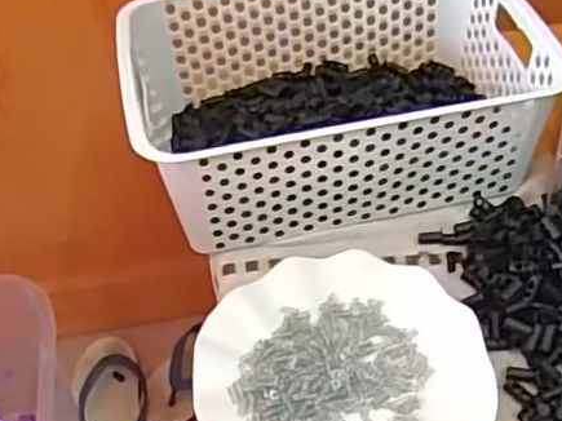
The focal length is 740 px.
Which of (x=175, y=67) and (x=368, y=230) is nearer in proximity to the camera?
(x=368, y=230)

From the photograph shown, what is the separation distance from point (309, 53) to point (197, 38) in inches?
3.90

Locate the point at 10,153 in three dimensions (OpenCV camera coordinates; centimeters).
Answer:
(-30.5, -6.4, 87.2)

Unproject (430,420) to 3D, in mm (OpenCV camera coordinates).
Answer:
(93, 129, 447)

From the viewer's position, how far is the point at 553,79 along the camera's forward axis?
53.1cm

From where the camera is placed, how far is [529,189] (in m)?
0.575

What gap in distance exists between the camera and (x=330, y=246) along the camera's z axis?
1.888 ft

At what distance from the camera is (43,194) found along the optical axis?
93.7cm

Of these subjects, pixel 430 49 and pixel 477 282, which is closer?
pixel 477 282

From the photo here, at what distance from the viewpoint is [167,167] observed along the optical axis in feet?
1.605

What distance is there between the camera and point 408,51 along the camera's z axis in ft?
2.230

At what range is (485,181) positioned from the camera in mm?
566

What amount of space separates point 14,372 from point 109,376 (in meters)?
0.132

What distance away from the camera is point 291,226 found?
1.836 feet

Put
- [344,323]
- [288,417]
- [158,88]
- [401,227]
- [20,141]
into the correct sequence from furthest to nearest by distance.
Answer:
[20,141], [158,88], [401,227], [344,323], [288,417]

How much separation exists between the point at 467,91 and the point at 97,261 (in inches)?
24.01

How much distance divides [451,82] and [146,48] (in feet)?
0.870

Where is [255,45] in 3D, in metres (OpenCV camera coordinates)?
(-0.021, -0.141, 0.650)

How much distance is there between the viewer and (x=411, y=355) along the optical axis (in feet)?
1.588

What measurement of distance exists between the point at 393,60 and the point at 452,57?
56mm

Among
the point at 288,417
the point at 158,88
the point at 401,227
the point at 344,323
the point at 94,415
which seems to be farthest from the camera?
the point at 94,415

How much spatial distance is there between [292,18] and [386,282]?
0.845 feet

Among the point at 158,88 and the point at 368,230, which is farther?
the point at 158,88
